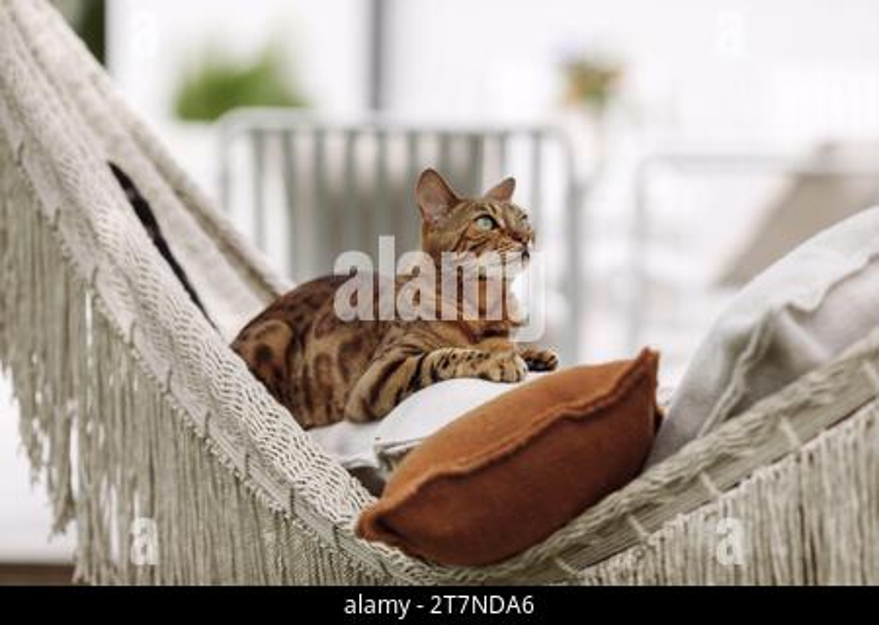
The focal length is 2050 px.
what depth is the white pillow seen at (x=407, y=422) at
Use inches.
The camera is 106 in from the white pillow seen at (x=407, y=422).
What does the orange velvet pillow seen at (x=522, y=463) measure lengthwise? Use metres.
0.40 m or so.
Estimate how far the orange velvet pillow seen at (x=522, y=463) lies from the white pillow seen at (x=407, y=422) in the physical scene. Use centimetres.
roughly 23 cm
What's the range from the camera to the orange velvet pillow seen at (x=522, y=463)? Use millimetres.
Depth: 2510 mm.
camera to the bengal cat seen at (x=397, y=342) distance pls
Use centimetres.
Estimated at 274 cm.
